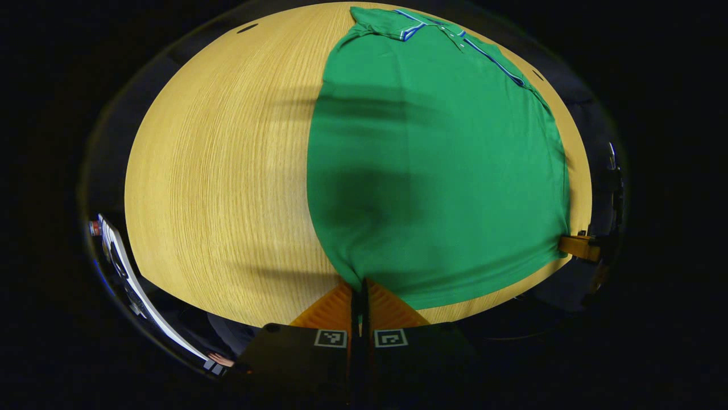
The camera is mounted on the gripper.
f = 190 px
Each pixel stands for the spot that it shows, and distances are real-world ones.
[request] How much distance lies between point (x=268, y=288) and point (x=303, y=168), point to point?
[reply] 5.0 inches.
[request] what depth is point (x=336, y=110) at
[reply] 4.9 inches.
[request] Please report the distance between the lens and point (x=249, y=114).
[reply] 4.6 inches.
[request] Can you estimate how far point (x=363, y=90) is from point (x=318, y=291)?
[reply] 8.0 inches.
